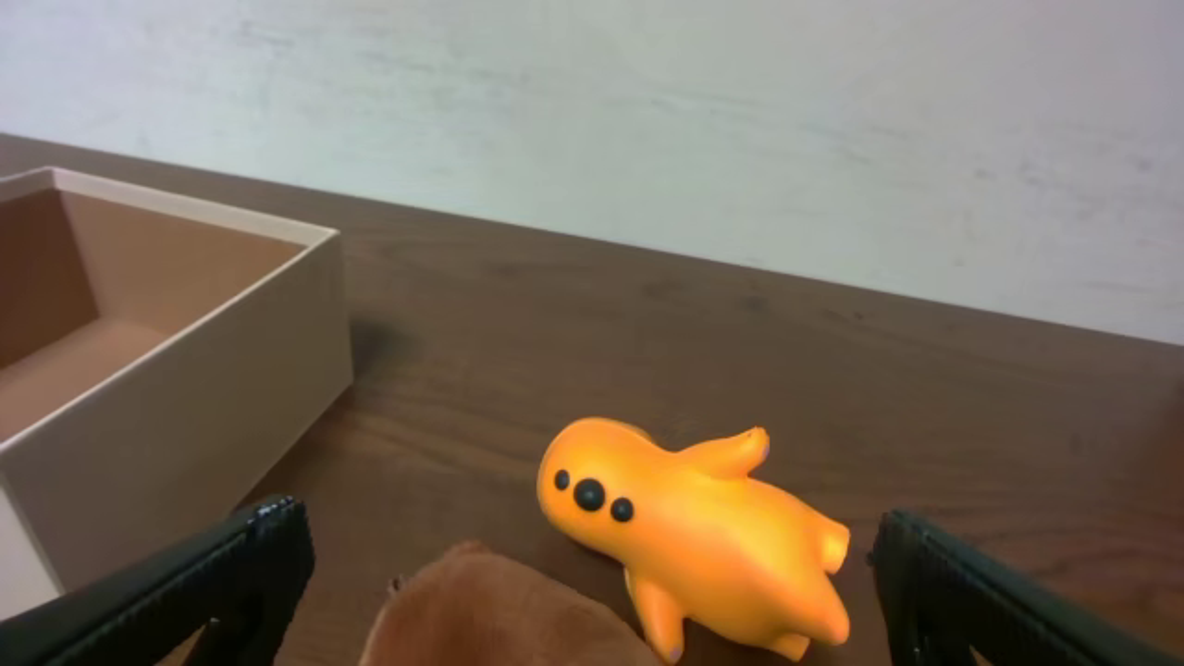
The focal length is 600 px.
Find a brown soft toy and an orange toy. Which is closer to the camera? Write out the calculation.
Brown soft toy: pixel (483, 613), depth ≈ 19.3 cm
Orange toy: pixel (729, 552), depth ≈ 23.5 cm
Comparison: 19.3 < 23.5
Closer to the camera: brown soft toy
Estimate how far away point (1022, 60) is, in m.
0.488
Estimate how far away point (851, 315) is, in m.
0.555
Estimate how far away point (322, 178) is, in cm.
62.9
